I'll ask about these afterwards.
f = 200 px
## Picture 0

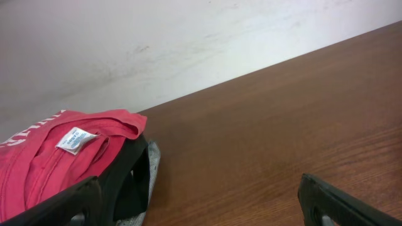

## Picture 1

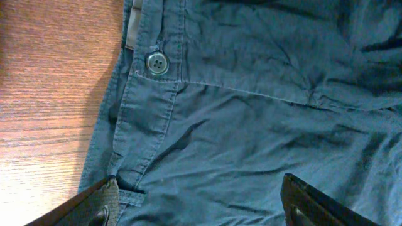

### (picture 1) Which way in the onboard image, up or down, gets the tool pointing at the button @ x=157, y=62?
up

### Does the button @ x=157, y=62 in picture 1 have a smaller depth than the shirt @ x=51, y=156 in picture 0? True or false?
true

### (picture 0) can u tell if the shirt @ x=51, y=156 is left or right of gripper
left

